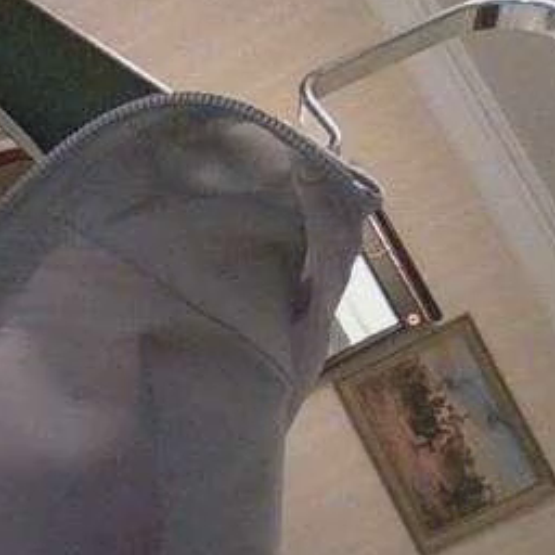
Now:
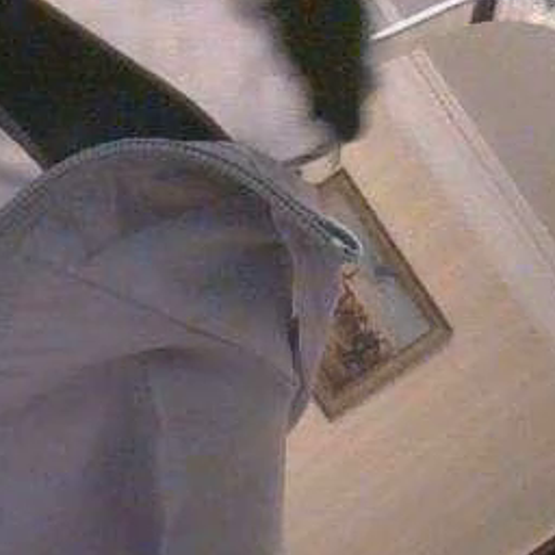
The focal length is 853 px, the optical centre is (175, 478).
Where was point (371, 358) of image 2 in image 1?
[474, 503]
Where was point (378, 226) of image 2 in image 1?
[496, 375]
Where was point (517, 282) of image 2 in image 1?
out of view
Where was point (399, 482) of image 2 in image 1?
out of view
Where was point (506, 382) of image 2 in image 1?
out of view
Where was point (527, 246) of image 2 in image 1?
out of view
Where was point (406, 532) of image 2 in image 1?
out of view
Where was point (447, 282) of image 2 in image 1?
out of view
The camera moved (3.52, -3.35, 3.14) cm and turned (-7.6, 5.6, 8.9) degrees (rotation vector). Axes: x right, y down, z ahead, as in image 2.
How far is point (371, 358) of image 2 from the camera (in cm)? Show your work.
In image 1: (474, 503)
Lens distortion: small
Without the rotation = (474, 503) rotated by (7.6, -5.6, -8.9) degrees = (377, 351)
Disparity in y = 351 - 358 = -7 px, too small to triangulate
Depth ~ 352.9 cm
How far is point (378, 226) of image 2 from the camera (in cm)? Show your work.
In image 1: (496, 375)
Lens distortion: small
Without the rotation = (496, 375) rotated by (7.6, -5.6, -8.9) degrees = (384, 220)
Disparity in x = 384 - 378 = 6 px, too small to triangulate
Depth ~ 346.0 cm
